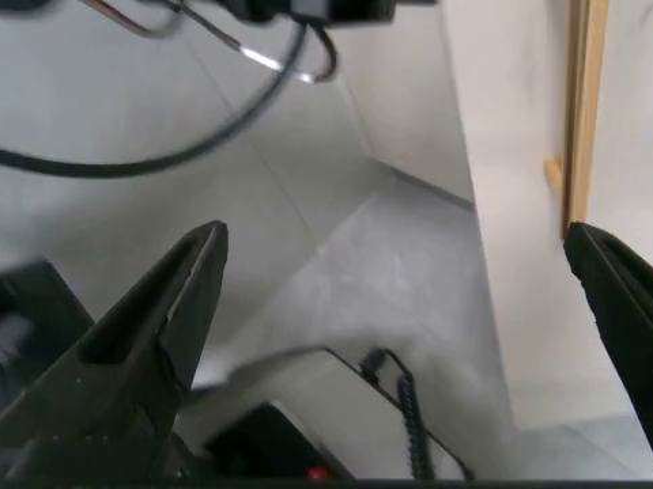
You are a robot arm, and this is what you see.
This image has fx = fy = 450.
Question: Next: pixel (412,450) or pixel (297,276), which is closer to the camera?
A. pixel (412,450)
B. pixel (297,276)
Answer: A

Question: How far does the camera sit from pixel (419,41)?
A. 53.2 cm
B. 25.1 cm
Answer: A

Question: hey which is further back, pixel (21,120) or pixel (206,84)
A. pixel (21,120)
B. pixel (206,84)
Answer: B

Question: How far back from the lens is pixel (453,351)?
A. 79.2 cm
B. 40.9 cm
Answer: A

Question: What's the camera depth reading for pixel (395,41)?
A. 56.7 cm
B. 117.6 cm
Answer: A

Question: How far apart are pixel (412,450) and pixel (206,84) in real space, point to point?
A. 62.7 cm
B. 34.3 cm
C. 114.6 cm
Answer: A

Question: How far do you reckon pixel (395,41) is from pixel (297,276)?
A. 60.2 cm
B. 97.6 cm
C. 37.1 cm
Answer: A

